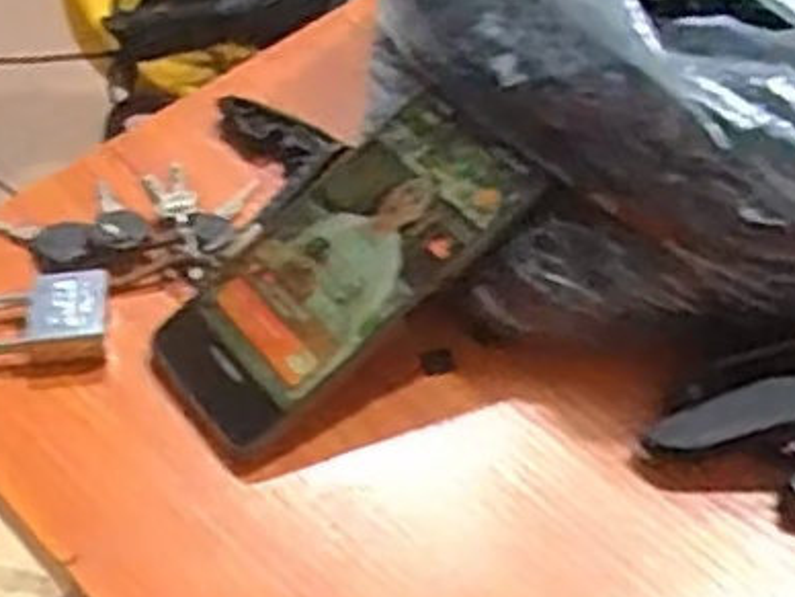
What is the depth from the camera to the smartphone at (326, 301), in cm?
48.8
